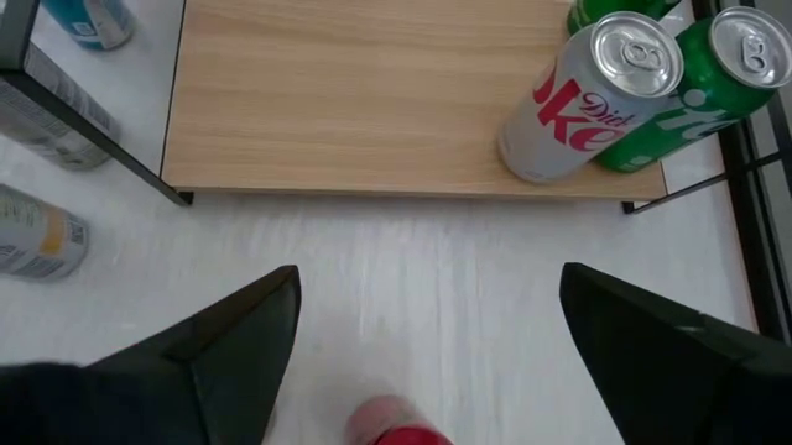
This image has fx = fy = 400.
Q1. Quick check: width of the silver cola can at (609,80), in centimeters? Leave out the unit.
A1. 6.2

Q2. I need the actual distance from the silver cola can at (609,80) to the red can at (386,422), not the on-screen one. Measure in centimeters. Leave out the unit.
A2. 22.1

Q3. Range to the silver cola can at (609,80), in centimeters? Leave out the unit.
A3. 20.8

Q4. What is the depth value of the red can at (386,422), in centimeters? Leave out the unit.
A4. 22.5

